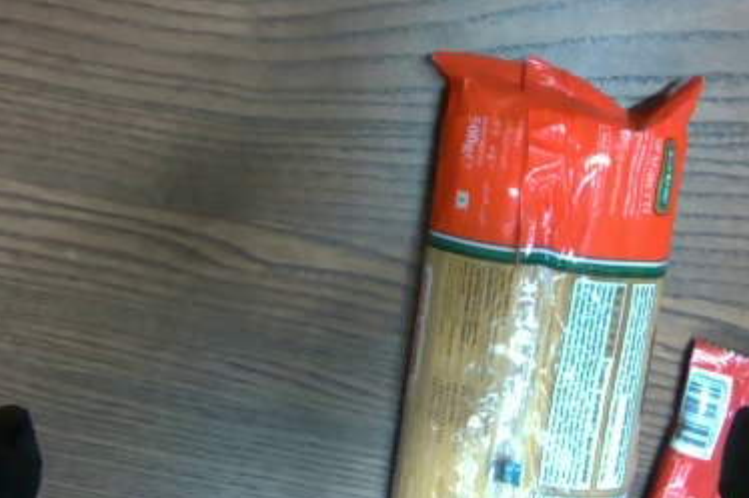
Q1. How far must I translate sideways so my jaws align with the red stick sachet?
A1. right 13.7 centimeters

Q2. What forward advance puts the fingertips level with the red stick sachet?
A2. 12.0 centimeters

